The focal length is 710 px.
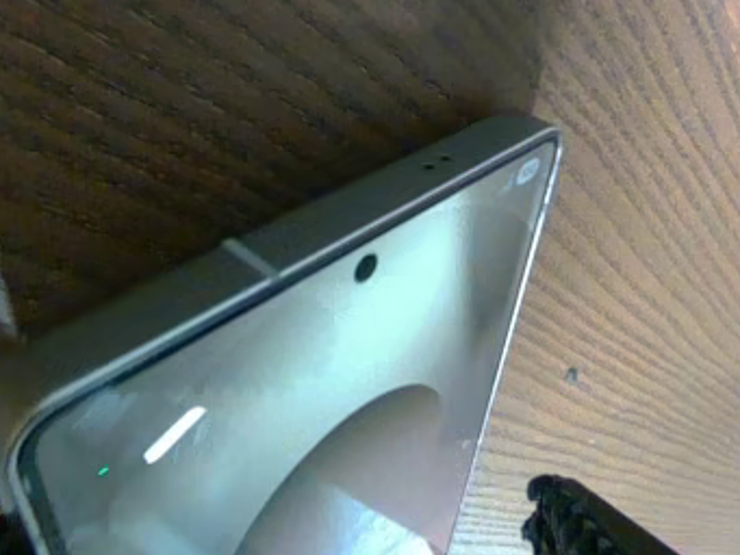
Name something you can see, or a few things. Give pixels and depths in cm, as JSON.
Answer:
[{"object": "phone", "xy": [298, 373], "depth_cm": 8.6}]

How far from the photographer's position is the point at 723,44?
12.5 centimetres

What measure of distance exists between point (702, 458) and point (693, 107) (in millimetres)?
189

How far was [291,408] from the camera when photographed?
3.50 inches

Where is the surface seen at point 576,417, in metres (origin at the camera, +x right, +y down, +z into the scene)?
(0.051, 0.035, 0.181)

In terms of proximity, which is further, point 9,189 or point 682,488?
point 682,488

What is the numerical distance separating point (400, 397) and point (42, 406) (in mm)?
58

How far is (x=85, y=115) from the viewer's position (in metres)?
0.067

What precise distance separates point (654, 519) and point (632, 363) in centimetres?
13.8

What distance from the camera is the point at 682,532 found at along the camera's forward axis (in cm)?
33.4

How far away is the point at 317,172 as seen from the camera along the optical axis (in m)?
0.088

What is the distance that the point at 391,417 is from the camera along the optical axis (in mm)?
110

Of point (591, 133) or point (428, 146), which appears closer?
point (428, 146)

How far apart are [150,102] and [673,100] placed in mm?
95

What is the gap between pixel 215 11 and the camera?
0.069 metres

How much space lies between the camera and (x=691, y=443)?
0.257m

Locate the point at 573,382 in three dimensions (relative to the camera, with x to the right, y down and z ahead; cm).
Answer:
(4.7, 2.5, 16.9)

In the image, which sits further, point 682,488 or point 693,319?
point 682,488
